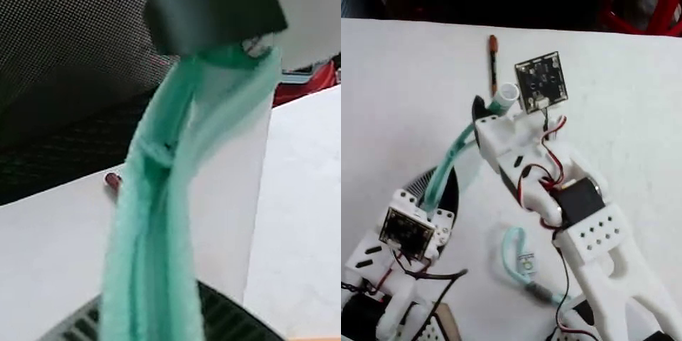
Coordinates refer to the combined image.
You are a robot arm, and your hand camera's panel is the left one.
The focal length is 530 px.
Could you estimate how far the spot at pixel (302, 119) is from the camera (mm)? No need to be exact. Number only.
499
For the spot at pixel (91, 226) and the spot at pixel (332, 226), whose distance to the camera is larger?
spot at pixel (91, 226)
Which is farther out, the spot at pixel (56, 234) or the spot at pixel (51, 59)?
spot at pixel (51, 59)
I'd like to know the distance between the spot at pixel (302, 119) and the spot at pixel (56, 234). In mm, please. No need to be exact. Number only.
248
